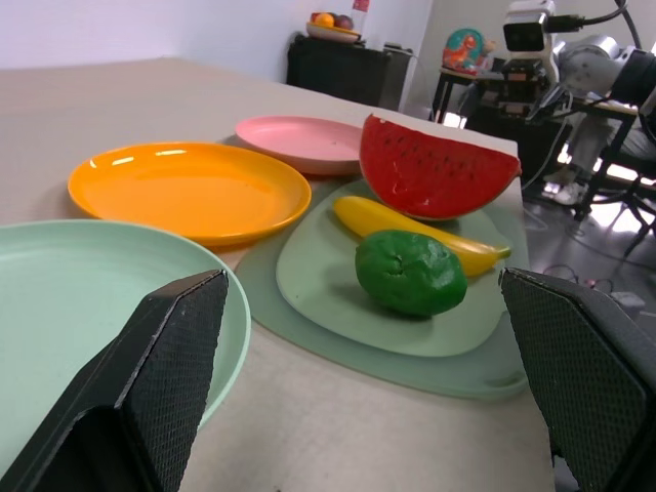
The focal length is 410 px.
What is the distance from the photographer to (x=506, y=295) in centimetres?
9.9

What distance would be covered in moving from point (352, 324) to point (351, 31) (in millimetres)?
1377

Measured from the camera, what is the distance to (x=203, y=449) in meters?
0.165

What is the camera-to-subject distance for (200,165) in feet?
1.323

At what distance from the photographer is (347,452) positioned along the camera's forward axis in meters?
0.174

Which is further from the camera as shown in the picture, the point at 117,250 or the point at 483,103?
the point at 483,103

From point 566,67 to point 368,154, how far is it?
0.845 ft

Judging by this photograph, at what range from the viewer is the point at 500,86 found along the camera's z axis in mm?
458

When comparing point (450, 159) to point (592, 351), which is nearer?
point (592, 351)

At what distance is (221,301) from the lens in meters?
0.096

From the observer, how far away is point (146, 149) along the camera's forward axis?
0.384 metres

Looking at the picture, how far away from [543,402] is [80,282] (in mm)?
240

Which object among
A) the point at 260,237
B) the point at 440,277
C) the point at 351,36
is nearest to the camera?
the point at 440,277

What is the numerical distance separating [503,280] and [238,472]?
0.127 metres

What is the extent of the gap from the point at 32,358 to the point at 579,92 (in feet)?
1.817

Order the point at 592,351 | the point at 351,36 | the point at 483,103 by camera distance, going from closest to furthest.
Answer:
1. the point at 592,351
2. the point at 483,103
3. the point at 351,36

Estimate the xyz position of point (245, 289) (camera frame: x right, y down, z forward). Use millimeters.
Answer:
(-52, 26, 254)

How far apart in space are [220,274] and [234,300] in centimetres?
12.9

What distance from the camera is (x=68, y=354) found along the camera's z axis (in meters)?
0.190

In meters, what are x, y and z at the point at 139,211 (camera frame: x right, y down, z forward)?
(-0.146, -0.029, 0.311)

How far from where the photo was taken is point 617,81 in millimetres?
430

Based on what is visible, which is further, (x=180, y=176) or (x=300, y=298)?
(x=180, y=176)

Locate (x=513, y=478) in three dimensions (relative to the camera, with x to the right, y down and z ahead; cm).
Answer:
(8.1, 10.0, 17.4)
